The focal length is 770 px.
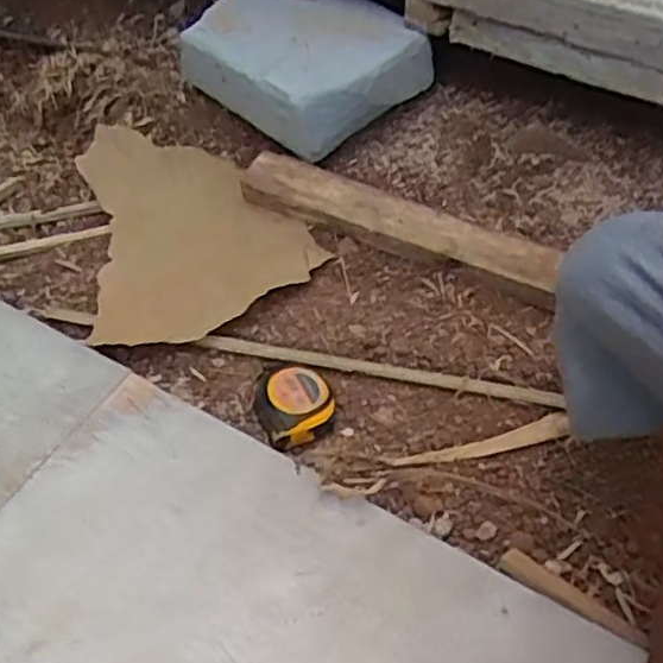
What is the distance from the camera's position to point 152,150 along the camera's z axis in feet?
3.43

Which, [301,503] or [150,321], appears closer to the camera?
[301,503]

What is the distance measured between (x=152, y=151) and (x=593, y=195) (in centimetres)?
57.8

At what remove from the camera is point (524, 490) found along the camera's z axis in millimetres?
712

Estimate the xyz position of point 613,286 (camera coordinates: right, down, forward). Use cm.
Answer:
(20.1, -3.2, 55.0)

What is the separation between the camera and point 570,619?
59.0cm

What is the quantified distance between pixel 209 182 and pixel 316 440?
42.3 cm

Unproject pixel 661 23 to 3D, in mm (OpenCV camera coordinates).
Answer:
(331, -309, 769)

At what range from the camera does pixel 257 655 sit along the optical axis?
1.975ft

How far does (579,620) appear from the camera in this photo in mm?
588

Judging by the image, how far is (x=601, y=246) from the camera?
588mm

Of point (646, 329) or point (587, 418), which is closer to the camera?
point (646, 329)

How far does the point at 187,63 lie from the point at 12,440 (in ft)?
1.78

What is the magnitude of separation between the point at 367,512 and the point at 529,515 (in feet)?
0.49

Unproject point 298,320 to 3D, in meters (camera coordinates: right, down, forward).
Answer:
(-0.037, -0.013, 0.861)

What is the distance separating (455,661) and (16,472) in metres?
0.43

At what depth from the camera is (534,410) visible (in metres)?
0.76

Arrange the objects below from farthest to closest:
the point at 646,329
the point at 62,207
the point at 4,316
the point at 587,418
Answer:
1. the point at 62,207
2. the point at 4,316
3. the point at 587,418
4. the point at 646,329

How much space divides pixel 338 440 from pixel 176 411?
16.1 centimetres

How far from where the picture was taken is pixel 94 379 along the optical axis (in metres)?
0.78

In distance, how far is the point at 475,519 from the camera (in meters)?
0.69

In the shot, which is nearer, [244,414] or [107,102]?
[244,414]

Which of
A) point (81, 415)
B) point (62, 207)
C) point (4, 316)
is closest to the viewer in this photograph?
point (81, 415)
